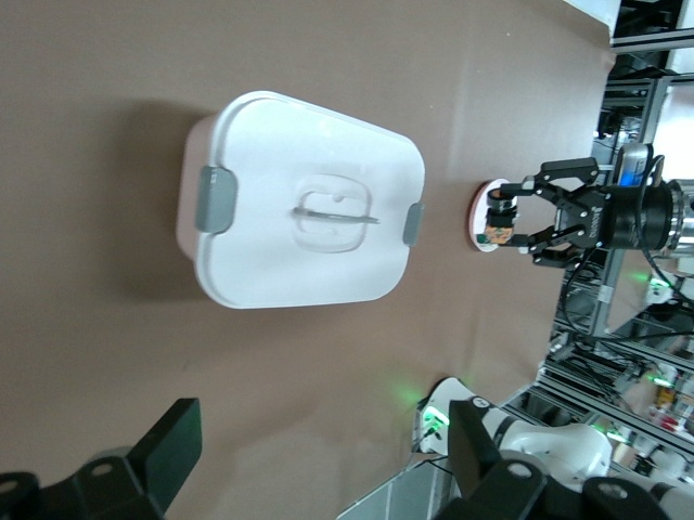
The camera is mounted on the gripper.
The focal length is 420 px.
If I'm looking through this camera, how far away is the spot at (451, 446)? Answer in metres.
0.145 metres.
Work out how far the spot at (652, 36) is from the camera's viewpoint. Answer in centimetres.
119.7 centimetres.
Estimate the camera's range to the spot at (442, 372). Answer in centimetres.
110.3 centimetres.
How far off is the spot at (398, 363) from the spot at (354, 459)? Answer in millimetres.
238 millimetres.
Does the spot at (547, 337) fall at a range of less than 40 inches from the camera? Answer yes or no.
No.
